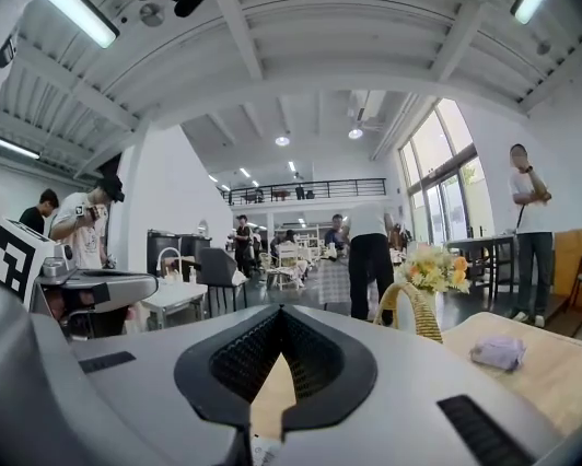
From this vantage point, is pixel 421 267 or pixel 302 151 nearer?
pixel 421 267

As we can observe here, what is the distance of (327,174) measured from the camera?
238.17 inches

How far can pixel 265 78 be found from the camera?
1180 millimetres

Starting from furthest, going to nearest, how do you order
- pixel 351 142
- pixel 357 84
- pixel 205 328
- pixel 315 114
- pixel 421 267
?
pixel 351 142, pixel 315 114, pixel 357 84, pixel 421 267, pixel 205 328

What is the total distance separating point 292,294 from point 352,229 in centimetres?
170.7

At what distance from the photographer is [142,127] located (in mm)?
1383

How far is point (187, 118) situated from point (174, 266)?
1.817 metres

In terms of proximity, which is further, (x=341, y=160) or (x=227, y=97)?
(x=341, y=160)

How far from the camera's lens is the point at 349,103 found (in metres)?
3.885

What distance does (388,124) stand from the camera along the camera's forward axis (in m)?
4.064

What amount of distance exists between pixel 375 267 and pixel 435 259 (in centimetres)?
106.6

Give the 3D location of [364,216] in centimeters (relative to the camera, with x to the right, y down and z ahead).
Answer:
(68.7, -15.2, 146.5)

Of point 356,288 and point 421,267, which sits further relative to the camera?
point 356,288

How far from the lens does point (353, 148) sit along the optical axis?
18.465ft

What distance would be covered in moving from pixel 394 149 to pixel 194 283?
6.502 meters

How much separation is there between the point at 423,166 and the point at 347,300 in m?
4.654

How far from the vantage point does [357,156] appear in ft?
18.847

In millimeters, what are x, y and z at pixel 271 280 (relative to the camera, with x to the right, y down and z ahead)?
(-353, 890, 3022)

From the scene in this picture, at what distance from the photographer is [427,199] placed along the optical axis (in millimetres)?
3896

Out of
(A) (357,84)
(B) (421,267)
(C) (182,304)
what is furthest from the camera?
(A) (357,84)

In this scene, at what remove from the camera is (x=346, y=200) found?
5795mm

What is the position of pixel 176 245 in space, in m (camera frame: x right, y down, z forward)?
(-1.663, 0.201, 2.120)

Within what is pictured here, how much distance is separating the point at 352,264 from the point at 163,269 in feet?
7.015
